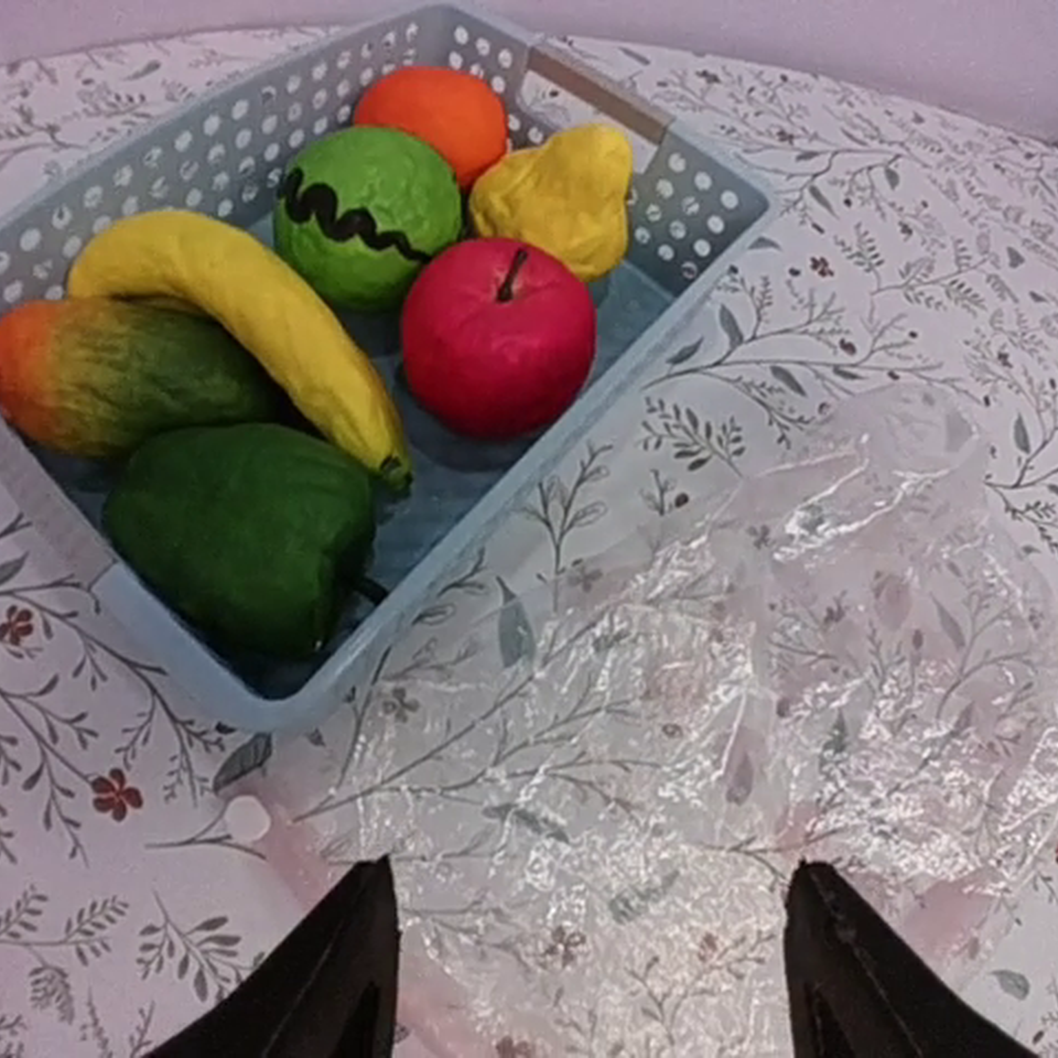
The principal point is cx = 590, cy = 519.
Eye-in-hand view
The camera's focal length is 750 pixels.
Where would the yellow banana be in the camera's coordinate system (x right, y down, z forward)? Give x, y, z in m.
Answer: (-0.141, -0.092, 0.225)
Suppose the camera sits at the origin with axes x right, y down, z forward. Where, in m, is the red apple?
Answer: (-0.032, -0.071, 0.253)
